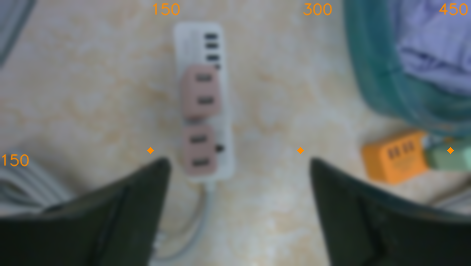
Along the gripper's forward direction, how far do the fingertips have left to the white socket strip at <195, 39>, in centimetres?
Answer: about 14.2 centimeters
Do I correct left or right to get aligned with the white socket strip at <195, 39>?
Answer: left
